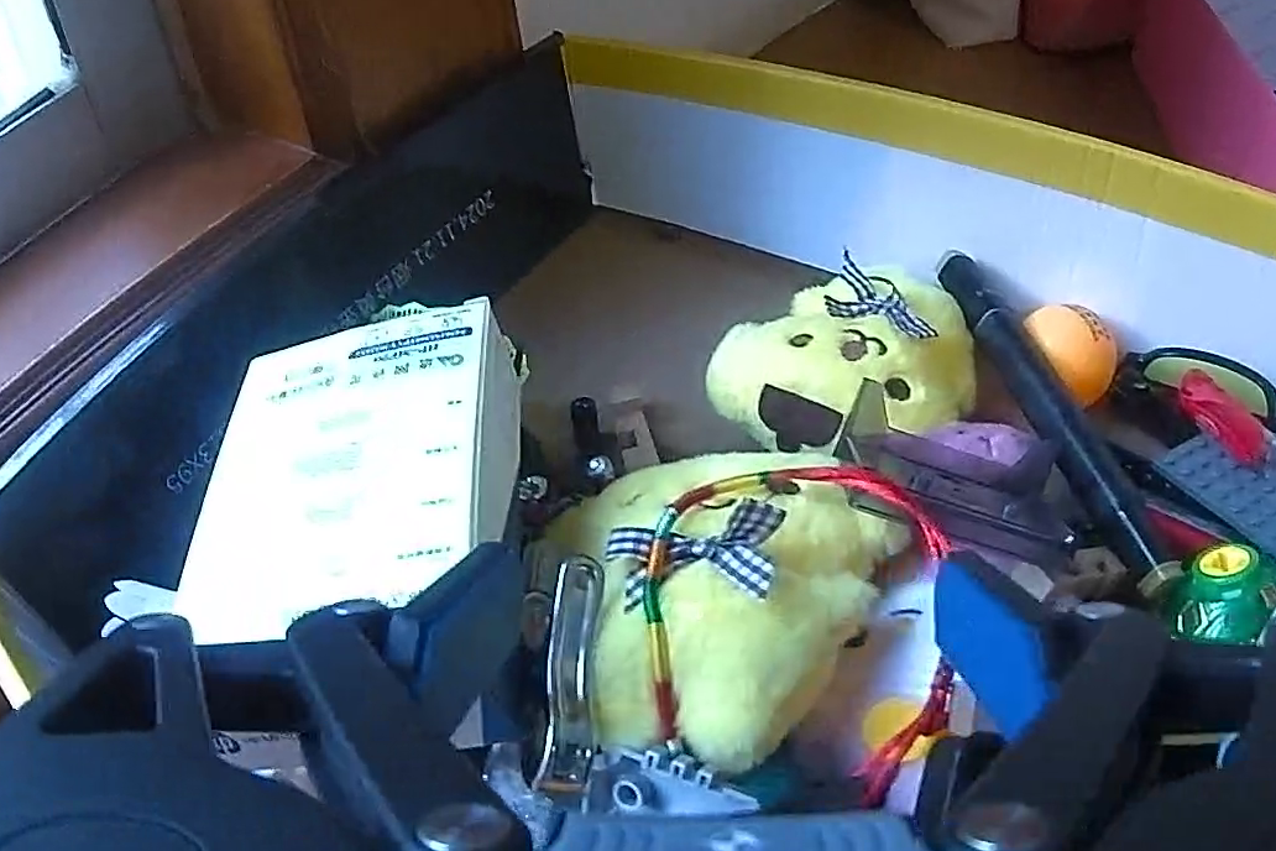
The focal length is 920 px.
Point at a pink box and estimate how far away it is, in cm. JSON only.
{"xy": [1264, 3], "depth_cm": 50.3}
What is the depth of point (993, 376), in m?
0.32
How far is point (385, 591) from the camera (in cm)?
17.1
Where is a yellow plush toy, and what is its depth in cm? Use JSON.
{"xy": [885, 327], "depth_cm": 30.5}
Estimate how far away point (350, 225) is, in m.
0.32
